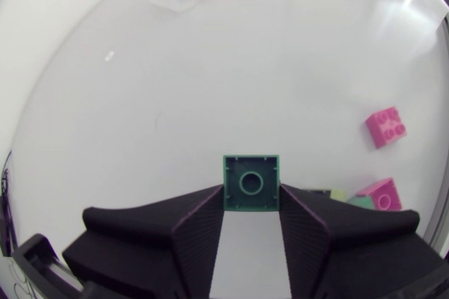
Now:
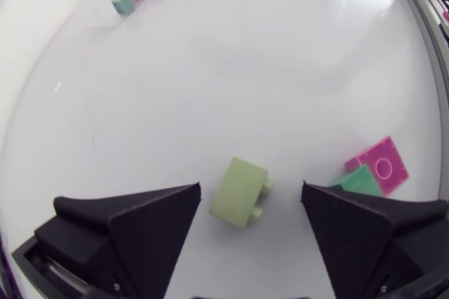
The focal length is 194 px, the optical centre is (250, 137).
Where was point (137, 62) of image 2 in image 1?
[208, 59]
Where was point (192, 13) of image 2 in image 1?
[264, 23]
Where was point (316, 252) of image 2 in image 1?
hidden
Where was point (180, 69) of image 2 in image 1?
[253, 80]
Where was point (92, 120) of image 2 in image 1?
[156, 102]
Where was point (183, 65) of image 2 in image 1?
[256, 77]
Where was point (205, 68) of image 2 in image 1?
[276, 86]
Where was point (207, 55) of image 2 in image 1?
[279, 73]
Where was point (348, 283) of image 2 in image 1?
on the gripper
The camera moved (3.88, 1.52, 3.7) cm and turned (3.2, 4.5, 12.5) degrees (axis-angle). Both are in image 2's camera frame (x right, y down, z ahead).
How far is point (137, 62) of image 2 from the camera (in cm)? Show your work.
In image 1: (208, 59)
Lens distortion: too large to triangulate
Depth by eye ≈ 16.9 cm
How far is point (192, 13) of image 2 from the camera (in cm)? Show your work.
In image 1: (264, 23)
Lens distortion: too large to triangulate
Depth by eye ≈ 18.7 cm
